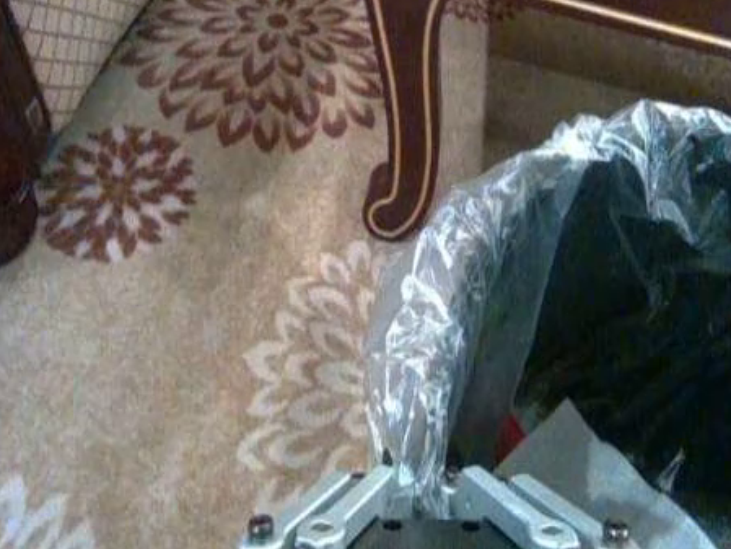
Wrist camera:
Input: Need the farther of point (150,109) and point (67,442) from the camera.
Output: point (150,109)
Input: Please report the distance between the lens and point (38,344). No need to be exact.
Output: approximately 65 centimetres
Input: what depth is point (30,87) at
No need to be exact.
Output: approximately 69 centimetres
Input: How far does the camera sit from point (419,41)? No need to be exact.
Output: approximately 59 centimetres
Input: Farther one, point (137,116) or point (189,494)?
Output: point (137,116)
